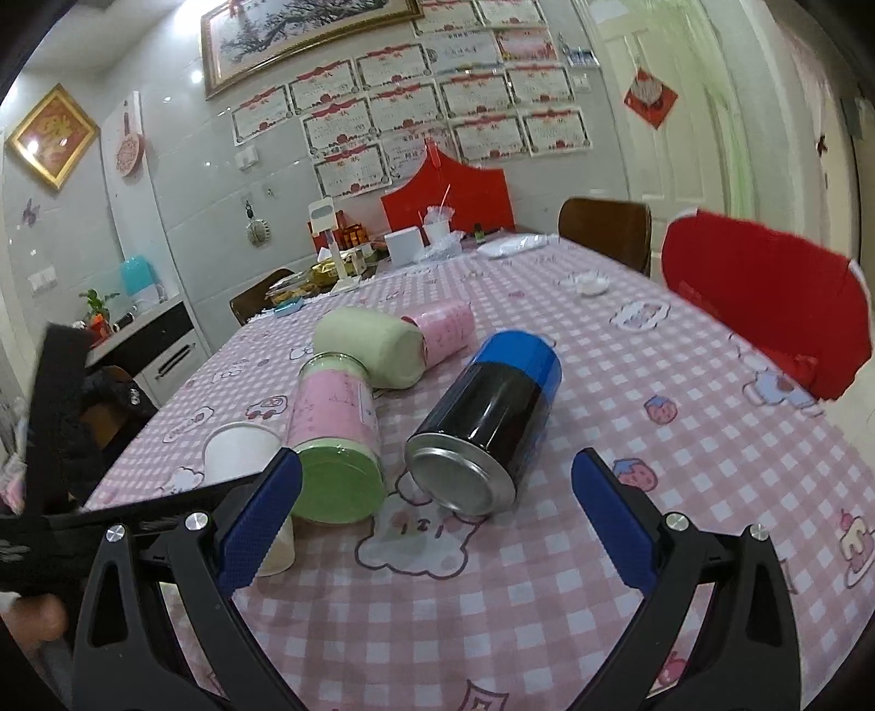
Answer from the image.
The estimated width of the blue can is 5.8cm.
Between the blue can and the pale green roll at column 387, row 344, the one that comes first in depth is the blue can.
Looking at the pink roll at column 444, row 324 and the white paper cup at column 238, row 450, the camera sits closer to the white paper cup.
